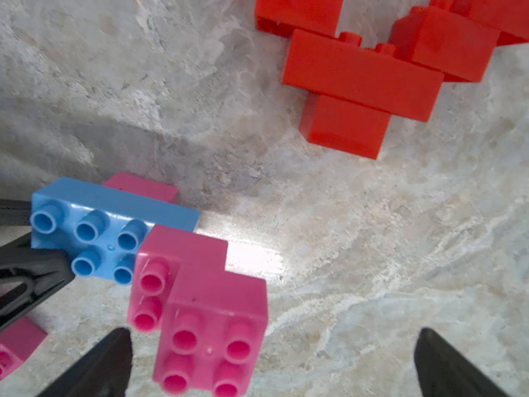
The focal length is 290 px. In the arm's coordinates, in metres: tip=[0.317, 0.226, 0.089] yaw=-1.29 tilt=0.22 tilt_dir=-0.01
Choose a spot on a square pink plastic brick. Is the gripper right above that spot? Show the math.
Square pink plastic brick: pixel (215, 324)
Where the gripper would land: (272, 236)
Error right in the picture ≈ -0.021 m
Error up in the picture ≈ 0.010 m, after correcting for the viewing angle (in raw pixels, the point is below the landing spot)
Picture right, in the arm's axes = (cos(yaw), sin(yaw)) = (cos(-1.29), sin(-1.29)) = (0.277, -0.961)
Picture up, in the arm's axes = (-sin(yaw), cos(yaw)) = (0.961, 0.277)
Move = error right · picture right + error up · picture up = -0.021 · (0.277, -0.961) + 0.010 · (0.961, 0.277) = (0.004, 0.023) m
Goal = tip + move = (0.317, 0.226) + (0.004, 0.023) = (0.321, 0.249) m
Length of the move = √(0.004² + 0.023²) = 0.023 m
Lined up (within 0.02 m)? 0.023 ≥ 0.02, so no
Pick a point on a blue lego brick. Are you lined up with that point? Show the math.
Blue lego brick: pixel (91, 220)
Where the gripper would land: (272, 236)
Error right in the picture ≈ -0.074 m
Error up in the picture ≈ 0.029 m
Picture right, in the arm's axes = (cos(yaw), sin(yaw)) = (cos(-1.29), sin(-1.29)) = (0.277, -0.961)
Picture up, in the arm's axes = (-sin(yaw), cos(yaw)) = (0.961, 0.277)
Move = error right · picture right + error up · picture up = -0.074 · (0.277, -0.961) + 0.029 · (0.961, 0.277) = (0.007, 0.079) m
Goal = tip + move = (0.317, 0.226) + (0.007, 0.079) = (0.324, 0.305) m
Length of the move = √(0.007² + 0.079²) = 0.079 m
Lined up (within 0.02 m)? 0.079 ≥ 0.02, so no
